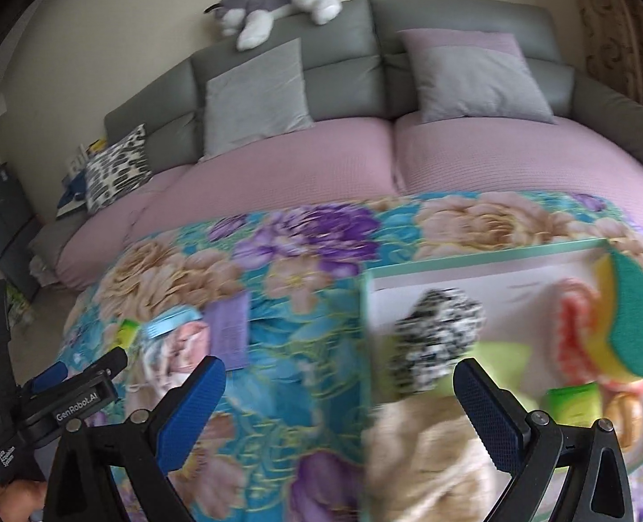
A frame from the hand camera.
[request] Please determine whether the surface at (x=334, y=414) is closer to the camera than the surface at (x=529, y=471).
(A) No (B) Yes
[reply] A
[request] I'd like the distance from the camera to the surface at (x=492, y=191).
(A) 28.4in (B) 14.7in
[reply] B
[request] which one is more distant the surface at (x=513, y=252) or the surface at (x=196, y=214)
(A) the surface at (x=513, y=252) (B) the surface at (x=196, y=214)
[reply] B
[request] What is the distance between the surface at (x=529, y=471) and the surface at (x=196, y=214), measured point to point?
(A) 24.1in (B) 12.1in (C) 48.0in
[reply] A
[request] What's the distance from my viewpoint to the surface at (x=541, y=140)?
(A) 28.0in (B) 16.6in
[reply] B
